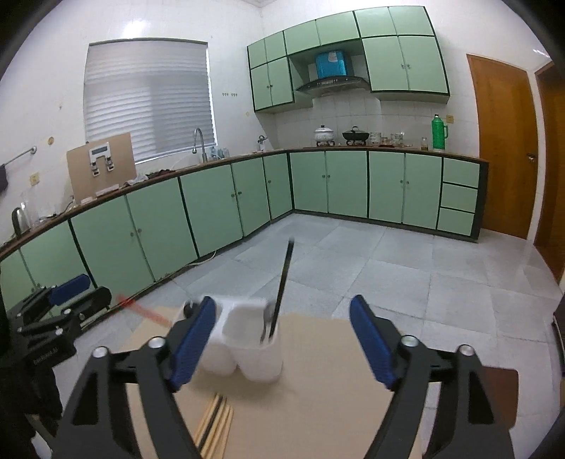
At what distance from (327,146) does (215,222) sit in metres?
1.446

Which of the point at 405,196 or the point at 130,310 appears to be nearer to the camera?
the point at 130,310

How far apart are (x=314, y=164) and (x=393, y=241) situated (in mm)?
1155

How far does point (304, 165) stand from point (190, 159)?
4.018 feet

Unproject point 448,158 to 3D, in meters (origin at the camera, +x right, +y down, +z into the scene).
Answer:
(1.410, -0.700, 1.343)

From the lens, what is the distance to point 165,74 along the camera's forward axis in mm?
1435

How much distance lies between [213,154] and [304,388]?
7.568ft

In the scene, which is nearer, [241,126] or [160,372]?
[160,372]

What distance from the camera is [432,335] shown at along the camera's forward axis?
79.3 cm

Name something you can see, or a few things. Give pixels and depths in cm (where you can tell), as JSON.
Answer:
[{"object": "white two-compartment utensil holder", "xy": [247, 339]}, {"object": "tan table", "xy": [318, 395], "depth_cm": 25.8}, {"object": "red-tipped chopstick", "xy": [141, 309]}, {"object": "black-handled utensil", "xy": [283, 282]}]

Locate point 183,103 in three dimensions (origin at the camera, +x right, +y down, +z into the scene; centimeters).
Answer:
(-101.5, -139.9, 171.9)

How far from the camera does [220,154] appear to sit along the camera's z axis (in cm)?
217.3

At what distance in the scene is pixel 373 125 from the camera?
81.86 inches

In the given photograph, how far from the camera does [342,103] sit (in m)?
2.172

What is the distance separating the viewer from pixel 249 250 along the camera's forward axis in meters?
1.839

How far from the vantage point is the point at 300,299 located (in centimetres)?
121.2

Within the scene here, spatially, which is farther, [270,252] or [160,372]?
[270,252]

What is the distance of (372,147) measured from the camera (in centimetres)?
178.9
